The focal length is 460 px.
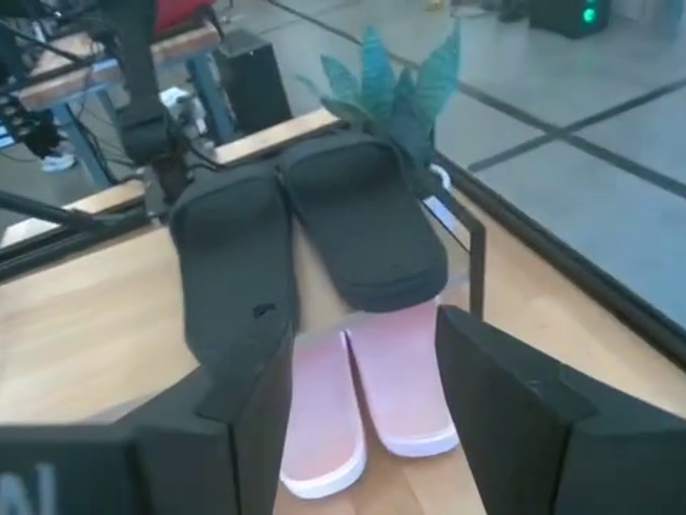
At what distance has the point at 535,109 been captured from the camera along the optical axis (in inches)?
102.01

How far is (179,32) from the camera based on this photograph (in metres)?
1.923

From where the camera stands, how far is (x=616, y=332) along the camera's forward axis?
42.6 cm

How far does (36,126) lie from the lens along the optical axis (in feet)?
5.566

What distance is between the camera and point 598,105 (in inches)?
97.96

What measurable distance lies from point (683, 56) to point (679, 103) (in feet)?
1.952

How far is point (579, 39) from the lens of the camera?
317.7 centimetres

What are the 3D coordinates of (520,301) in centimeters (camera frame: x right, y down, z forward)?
(17.9, 4.4, 47.5)

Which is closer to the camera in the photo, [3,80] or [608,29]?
[3,80]

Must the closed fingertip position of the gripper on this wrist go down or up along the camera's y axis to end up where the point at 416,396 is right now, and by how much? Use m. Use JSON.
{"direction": "down", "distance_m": 0.098}

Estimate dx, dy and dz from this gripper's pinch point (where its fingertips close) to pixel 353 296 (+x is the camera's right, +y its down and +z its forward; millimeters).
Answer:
(2, 6, 179)

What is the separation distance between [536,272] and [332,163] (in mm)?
272

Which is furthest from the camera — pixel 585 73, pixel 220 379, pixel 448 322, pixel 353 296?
pixel 585 73

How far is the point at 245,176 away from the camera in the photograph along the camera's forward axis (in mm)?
355

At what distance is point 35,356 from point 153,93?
1.576 ft

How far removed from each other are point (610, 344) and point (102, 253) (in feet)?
1.572

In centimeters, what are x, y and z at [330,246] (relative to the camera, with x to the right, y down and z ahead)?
(-0.9, -0.7, 31.9)

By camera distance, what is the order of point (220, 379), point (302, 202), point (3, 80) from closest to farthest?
1. point (220, 379)
2. point (302, 202)
3. point (3, 80)

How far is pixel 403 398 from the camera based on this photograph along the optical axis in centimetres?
38.6

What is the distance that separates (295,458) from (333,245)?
0.575 ft

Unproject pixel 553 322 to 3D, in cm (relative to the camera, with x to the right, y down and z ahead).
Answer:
(20.0, 6.2, 44.7)

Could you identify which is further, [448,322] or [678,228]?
[678,228]

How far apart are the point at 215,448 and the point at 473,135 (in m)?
2.655

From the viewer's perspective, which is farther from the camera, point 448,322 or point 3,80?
point 3,80

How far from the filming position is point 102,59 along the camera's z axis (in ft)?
5.667

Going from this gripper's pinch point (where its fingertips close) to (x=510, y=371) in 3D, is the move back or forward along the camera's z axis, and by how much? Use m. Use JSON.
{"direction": "back", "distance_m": 0.035}

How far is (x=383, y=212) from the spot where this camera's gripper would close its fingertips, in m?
0.232
